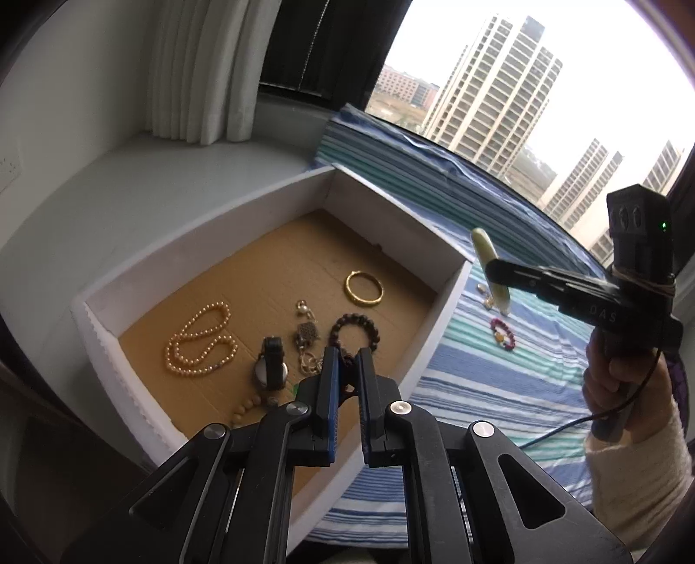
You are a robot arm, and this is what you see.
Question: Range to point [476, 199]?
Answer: roughly 663 mm

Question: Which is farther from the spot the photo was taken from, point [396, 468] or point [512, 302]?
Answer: point [512, 302]

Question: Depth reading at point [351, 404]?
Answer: roughly 316 mm

